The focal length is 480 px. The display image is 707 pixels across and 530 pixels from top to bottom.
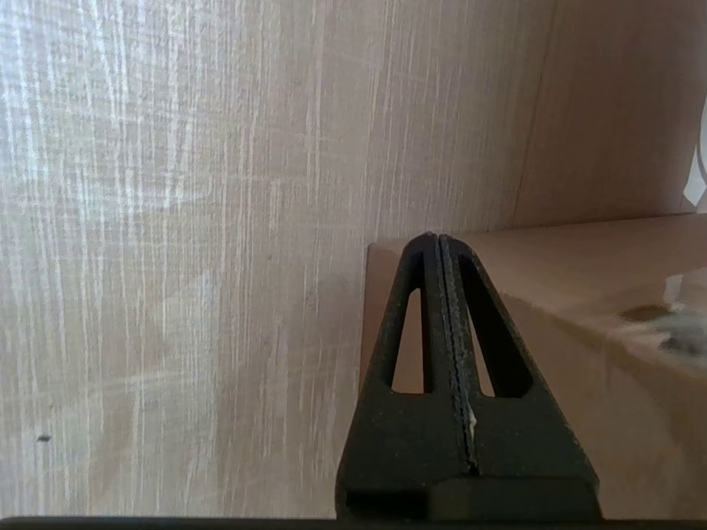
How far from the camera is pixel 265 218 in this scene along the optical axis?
160 millimetres

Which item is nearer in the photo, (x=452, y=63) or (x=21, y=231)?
(x=21, y=231)

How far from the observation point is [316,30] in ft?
0.507

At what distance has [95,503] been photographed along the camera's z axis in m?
0.151

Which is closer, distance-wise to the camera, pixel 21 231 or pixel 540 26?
pixel 21 231

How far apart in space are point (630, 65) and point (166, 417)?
0.284m

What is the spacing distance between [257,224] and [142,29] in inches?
2.41

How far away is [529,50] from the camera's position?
205mm

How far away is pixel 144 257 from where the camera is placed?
0.142 meters

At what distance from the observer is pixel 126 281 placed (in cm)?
14.1

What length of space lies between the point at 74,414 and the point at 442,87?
0.539 feet

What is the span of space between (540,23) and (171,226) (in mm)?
175

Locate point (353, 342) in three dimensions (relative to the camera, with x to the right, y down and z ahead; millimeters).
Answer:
(0, 32, 195)

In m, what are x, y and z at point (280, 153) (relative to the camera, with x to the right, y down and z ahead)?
(-0.023, -0.036, 0.158)

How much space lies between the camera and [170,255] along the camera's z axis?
0.146m

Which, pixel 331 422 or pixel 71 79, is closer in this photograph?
pixel 71 79

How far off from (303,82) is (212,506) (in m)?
0.153

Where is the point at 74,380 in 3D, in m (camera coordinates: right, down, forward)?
(-0.078, 0.032, 0.139)

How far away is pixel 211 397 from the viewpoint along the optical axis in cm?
16.6

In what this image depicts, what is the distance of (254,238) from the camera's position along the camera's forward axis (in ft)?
0.524
